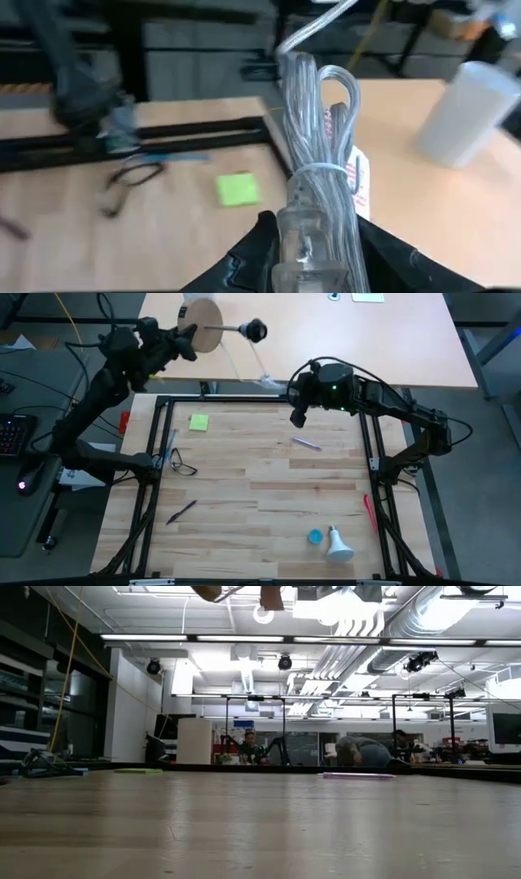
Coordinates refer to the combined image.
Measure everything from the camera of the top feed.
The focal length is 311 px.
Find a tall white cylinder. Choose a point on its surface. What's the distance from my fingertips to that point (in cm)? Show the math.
Where the fingertips would meet: at (315, 226), depth ~ 10.9 cm
Tall white cylinder: at (465, 113), depth ~ 75.5 cm
Ahead = object depth - fingertip depth = 75.5 - 10.9 = 64.6 cm
Right of the fingertips ~ 43.1 cm
Down from the fingertips ~ -16.6 cm
Straight-line distance = sqrt(ahead**2 + right**2 + down**2) = sqrt(64.6**2 + 43.1**2 + (-16.6)**2) = 79.4 cm
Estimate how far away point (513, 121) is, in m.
2.44
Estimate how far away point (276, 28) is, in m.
2.45
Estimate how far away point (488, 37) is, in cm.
120.1
